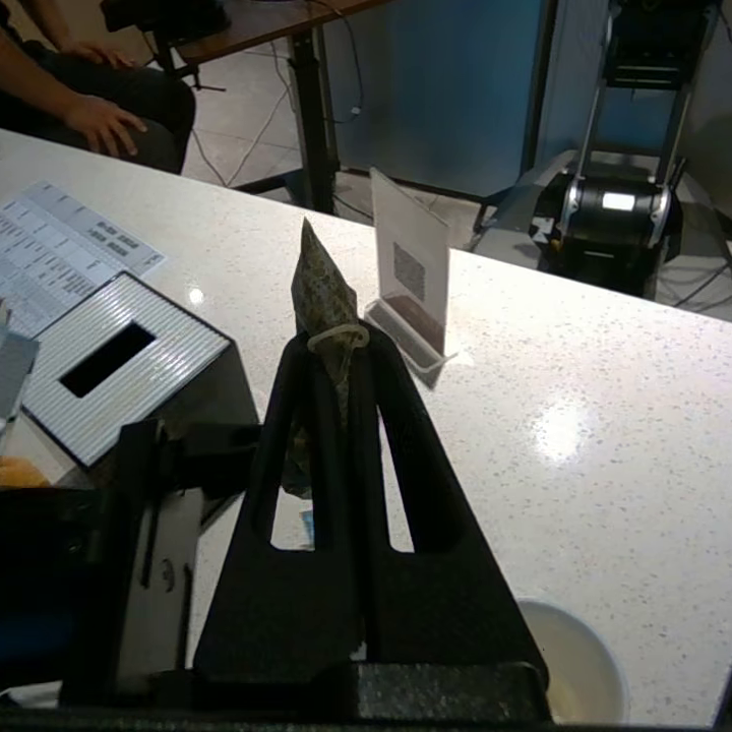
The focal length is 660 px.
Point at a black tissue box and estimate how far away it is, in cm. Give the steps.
Position in the image: (120, 357)
Opposite edges: (29, 415), (224, 334)
Size in the image = sqrt((224 - 29)^2 + (415 - 334)^2) = 211 px
Real size: about 14.2 cm
Distance from the camera = focal length * real size / size in the image = 660 * 14.2 / 211 = 44.4 cm
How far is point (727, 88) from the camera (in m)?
1.439
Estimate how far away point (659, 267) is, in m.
1.391
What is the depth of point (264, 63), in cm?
274.7
